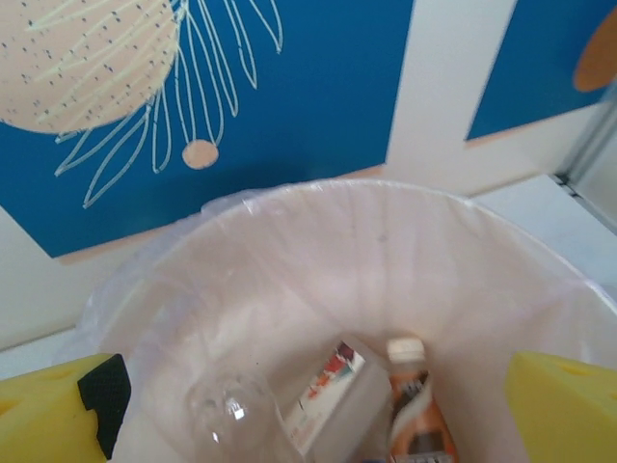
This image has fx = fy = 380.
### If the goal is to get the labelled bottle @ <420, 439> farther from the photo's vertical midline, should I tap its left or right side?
left

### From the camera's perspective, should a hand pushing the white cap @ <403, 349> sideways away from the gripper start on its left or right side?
left

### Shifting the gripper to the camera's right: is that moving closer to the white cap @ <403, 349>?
yes

